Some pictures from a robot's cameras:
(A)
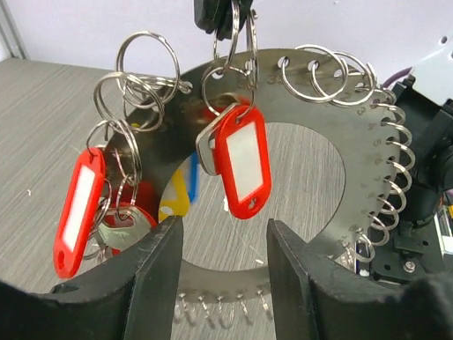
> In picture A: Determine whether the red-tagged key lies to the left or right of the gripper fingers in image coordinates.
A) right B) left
B
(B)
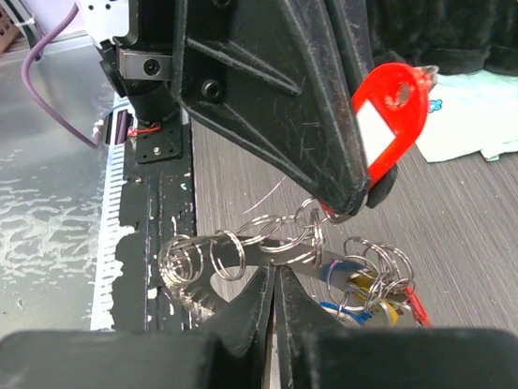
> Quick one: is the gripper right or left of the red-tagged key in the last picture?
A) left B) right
A
